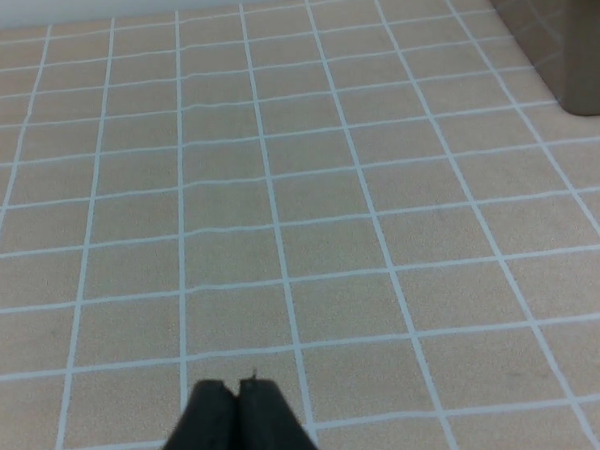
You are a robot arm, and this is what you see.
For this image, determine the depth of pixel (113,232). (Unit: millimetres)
362 millimetres.
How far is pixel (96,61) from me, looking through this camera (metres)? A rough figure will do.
0.50 metres.
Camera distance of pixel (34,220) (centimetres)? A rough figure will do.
37 centimetres.
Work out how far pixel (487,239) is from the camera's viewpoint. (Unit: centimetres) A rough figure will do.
35 centimetres.
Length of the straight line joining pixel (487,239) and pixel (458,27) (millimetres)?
218 millimetres.
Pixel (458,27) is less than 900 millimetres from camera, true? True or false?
True.
